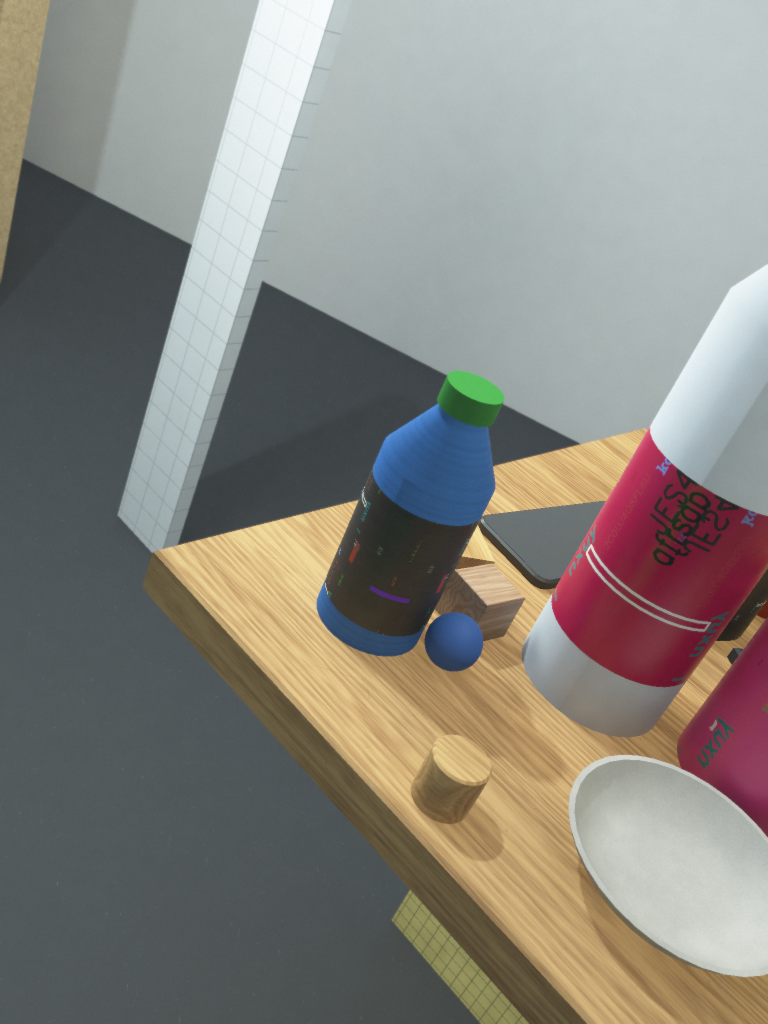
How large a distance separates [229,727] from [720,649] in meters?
1.219

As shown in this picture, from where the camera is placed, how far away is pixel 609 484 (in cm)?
82.1

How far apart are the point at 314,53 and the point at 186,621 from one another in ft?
4.099

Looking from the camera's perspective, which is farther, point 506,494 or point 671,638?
point 506,494

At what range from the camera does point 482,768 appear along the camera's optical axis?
17.92 inches

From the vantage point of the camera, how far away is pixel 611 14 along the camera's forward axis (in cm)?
277.0

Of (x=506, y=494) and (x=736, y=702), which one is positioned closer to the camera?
(x=736, y=702)

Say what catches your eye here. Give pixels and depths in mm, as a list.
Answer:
- bottle (413, 521): 493 mm
- bowl (675, 862): 488 mm

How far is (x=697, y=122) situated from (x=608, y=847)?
2.746 metres

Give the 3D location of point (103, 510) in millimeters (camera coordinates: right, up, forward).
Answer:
(-587, 3, 2114)

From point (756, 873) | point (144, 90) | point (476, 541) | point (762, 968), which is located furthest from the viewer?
point (144, 90)

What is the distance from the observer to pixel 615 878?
46.5cm

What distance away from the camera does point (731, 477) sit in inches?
18.53

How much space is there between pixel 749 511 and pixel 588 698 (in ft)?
0.451

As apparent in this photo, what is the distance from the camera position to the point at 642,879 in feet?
1.545

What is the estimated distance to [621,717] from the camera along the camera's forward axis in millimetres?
549

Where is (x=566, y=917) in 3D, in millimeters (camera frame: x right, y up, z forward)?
(80, -177, 442)

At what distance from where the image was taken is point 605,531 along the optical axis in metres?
0.527
